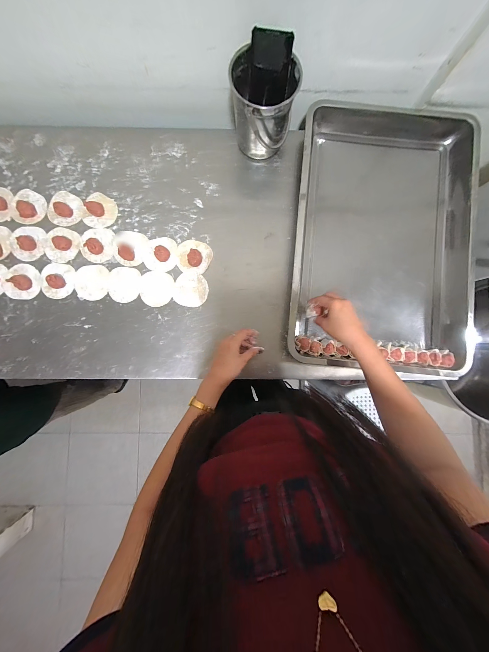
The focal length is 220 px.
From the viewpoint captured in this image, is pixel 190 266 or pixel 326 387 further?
pixel 326 387

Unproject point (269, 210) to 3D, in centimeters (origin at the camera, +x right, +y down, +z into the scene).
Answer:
(6.1, -28.0, 53.1)

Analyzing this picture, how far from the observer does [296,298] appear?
18.35 inches

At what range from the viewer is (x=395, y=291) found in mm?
530

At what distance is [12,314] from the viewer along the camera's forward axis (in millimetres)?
506

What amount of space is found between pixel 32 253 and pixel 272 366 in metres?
0.619

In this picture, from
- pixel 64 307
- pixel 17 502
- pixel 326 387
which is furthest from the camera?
pixel 17 502

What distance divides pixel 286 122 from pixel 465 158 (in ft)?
1.371

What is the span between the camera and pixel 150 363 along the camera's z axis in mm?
505

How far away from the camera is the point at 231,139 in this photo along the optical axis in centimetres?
53.9

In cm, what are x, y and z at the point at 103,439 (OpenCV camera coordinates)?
(-79.5, 64.1, 123.5)

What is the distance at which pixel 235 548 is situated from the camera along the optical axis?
0.152m

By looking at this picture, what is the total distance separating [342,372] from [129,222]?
0.613m

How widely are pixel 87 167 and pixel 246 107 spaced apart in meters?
0.399

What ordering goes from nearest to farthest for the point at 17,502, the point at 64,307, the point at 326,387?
the point at 64,307
the point at 326,387
the point at 17,502

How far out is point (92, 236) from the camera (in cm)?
51.6

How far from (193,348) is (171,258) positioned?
0.215 m

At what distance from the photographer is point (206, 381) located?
413mm

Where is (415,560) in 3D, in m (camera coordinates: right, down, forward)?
(0.150, 0.205, 0.192)

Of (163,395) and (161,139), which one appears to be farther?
(163,395)

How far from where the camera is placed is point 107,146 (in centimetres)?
53.3

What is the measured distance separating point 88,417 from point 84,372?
987mm
